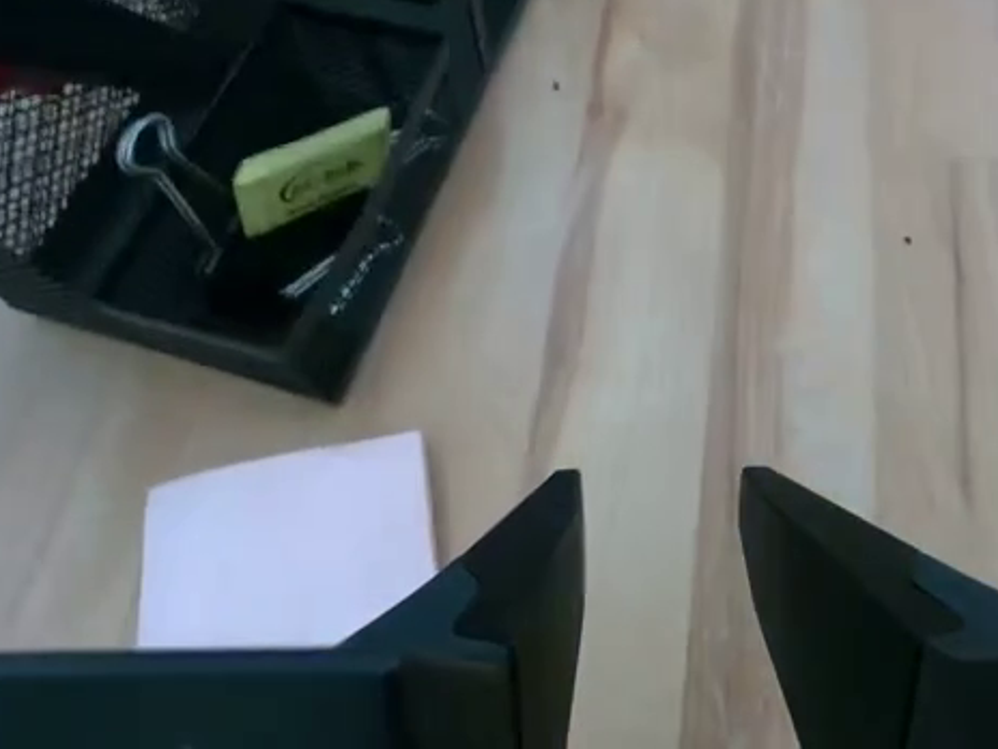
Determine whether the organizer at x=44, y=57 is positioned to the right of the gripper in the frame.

no

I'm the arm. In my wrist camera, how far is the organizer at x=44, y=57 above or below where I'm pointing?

up: 67 mm

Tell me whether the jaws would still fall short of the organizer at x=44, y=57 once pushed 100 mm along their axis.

no

